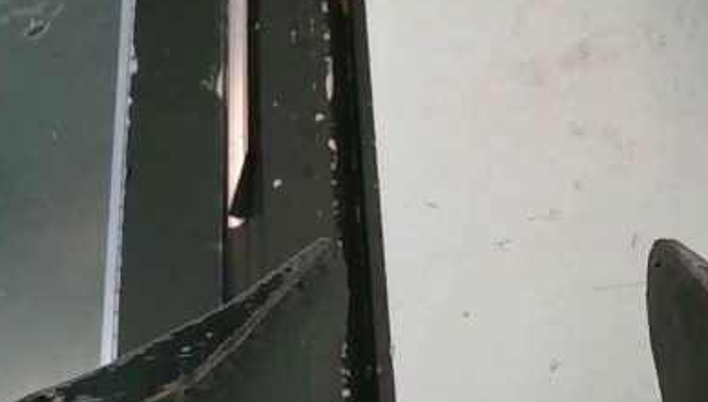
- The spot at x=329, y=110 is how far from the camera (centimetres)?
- ~40.6 centimetres.
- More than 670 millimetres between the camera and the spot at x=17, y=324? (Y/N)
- N.
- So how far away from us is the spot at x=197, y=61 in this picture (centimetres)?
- ~44.8 centimetres.
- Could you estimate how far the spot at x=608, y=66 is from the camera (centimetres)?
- ~35.1 centimetres.
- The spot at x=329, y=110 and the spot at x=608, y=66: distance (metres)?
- ~0.141 metres.
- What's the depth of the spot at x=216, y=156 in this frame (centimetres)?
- ~42.4 centimetres.
